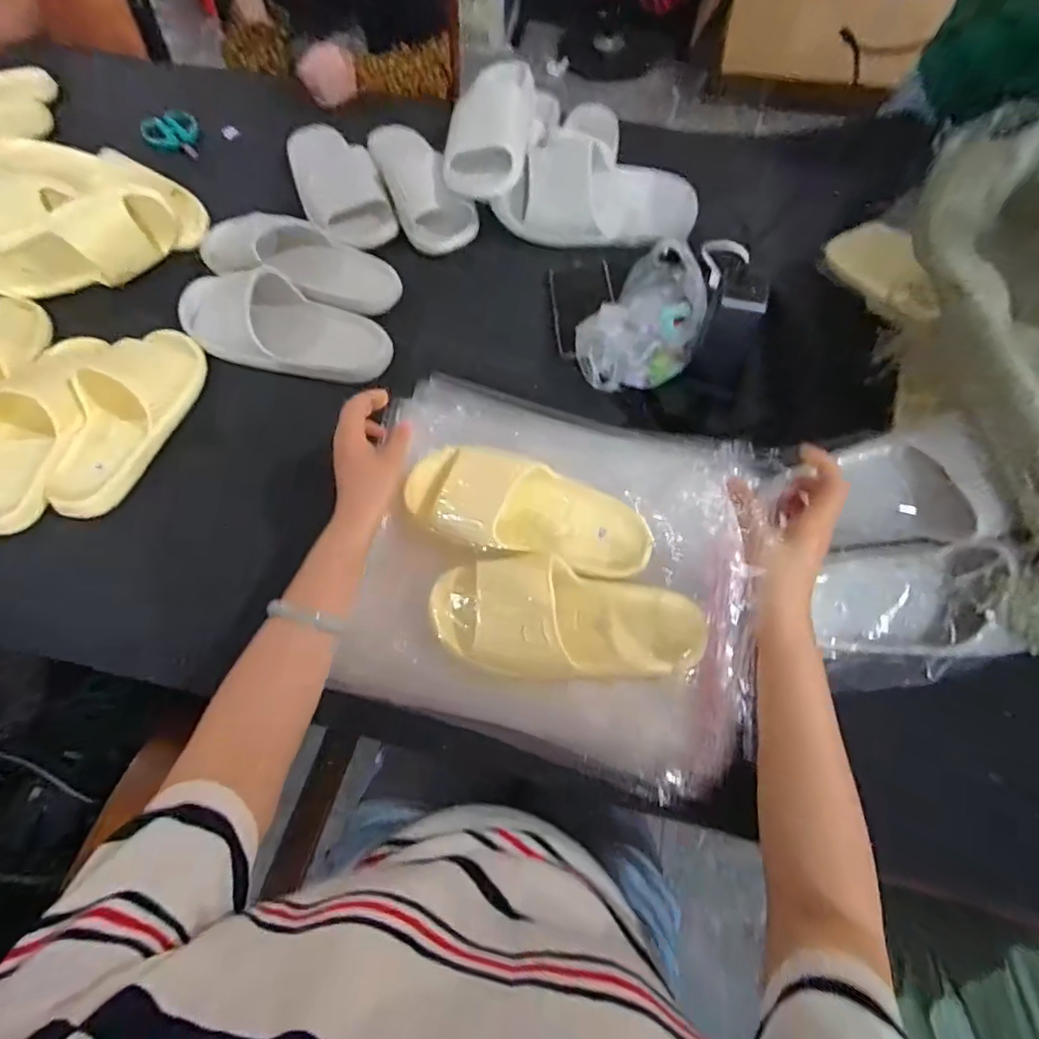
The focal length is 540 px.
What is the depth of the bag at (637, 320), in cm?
63.4
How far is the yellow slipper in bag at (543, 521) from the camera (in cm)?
52.0
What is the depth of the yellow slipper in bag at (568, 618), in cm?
47.4
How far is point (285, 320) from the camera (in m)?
0.615
